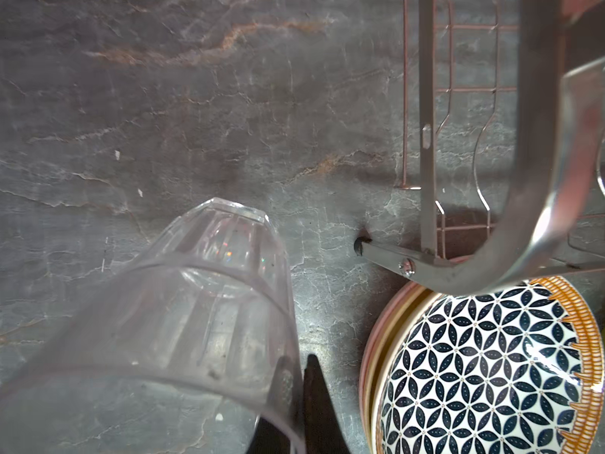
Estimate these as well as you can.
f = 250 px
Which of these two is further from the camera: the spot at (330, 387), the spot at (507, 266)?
The spot at (330, 387).
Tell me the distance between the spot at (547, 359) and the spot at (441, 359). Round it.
~0.10 m.
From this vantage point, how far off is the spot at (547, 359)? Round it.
~0.23 m.
